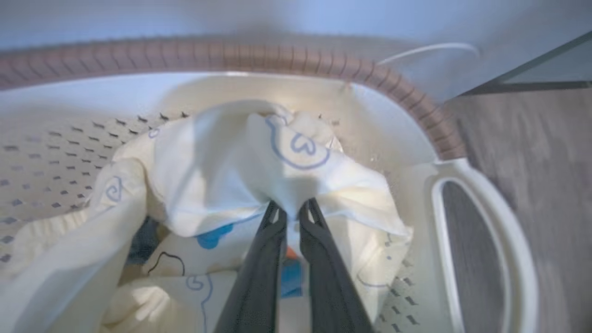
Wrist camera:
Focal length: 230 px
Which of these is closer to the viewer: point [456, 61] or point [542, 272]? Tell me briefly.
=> Point [456, 61] sits closer.
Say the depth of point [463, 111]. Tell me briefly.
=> That's 12.9in.
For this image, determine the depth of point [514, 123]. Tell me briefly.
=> About 14.2in from the camera.
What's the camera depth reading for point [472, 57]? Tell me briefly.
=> Depth: 7.5in.
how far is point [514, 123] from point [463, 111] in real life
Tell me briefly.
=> ~4.7in
